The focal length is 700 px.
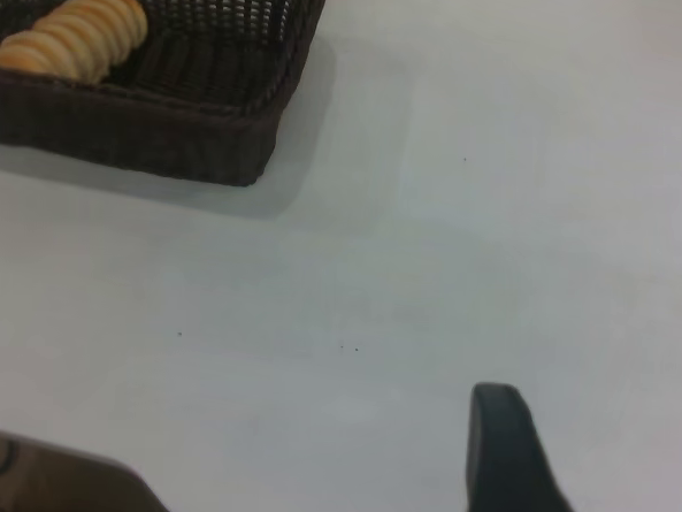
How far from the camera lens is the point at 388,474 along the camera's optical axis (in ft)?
1.369

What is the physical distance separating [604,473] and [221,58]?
0.417 m

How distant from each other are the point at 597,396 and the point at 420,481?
0.128 meters

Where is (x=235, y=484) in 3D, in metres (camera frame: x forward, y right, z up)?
(0.411, -0.062, -0.134)

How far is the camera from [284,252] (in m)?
0.494

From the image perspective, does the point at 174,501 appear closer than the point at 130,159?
Yes

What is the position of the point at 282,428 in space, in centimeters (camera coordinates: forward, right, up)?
(42.9, -3.6, -10.6)

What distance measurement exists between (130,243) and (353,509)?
0.776ft

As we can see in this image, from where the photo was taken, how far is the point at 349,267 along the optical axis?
0.490 m

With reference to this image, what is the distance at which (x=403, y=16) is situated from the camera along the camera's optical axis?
0.624 m

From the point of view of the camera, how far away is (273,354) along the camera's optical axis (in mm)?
454

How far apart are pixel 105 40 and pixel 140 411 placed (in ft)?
0.902

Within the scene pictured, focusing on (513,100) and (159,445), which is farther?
(513,100)

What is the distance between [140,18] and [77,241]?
18.9 cm

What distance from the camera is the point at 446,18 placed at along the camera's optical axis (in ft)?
2.049

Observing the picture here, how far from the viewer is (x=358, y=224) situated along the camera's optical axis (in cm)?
50.8

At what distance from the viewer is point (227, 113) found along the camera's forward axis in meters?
0.429

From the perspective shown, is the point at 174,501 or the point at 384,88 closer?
the point at 174,501

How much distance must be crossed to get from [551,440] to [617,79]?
323 millimetres

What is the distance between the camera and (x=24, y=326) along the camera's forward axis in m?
0.459

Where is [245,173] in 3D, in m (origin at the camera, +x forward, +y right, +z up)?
(0.490, -0.067, 0.058)
